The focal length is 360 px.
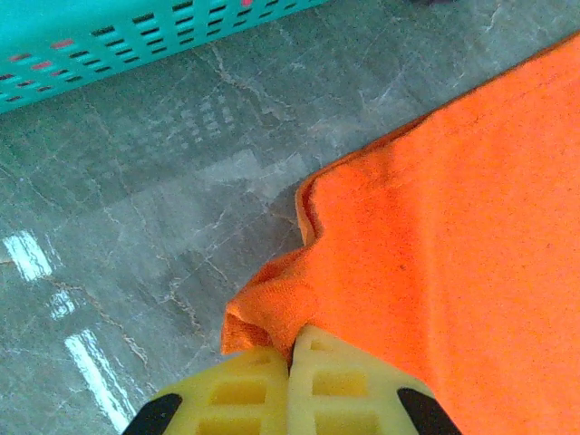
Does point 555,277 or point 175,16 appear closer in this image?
point 175,16

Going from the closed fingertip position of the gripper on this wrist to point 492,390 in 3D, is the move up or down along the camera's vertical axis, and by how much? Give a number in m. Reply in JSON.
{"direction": "down", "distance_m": 0.050}

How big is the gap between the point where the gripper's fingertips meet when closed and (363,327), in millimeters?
77

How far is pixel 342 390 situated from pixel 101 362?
0.404 ft

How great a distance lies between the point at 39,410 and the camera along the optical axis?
0.148 m

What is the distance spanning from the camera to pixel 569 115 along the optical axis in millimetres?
175

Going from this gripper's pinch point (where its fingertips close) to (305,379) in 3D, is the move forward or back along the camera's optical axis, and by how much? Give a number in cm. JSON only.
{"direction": "back", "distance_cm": 2.6}

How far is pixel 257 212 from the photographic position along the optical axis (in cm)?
15.9

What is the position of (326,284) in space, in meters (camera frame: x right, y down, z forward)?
(0.018, 0.029, 0.157)

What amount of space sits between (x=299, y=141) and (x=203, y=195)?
49mm

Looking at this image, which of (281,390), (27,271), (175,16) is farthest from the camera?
(27,271)

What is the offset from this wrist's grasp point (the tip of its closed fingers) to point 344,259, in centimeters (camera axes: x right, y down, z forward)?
(2.5, -1.6, 6.6)

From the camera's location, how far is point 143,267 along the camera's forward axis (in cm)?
15.2

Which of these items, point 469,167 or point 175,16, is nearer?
point 175,16

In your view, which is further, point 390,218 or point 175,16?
point 390,218

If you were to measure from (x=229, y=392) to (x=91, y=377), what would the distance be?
11.1cm

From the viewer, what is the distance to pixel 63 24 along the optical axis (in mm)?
83

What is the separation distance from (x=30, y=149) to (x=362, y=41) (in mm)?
150

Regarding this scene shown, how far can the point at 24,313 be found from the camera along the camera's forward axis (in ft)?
0.477

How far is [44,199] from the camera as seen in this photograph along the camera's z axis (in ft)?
0.476

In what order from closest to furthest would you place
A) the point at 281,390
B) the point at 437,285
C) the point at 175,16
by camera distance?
1. the point at 281,390
2. the point at 175,16
3. the point at 437,285

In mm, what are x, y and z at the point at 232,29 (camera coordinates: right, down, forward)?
(-21, -74, 139)

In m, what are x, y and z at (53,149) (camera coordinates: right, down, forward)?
(-0.095, -0.028, 0.145)

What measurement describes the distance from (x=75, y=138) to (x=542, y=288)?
0.228m

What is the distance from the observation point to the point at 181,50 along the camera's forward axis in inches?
5.55

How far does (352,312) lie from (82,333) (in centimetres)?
11.6

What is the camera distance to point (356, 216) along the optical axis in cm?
15.9
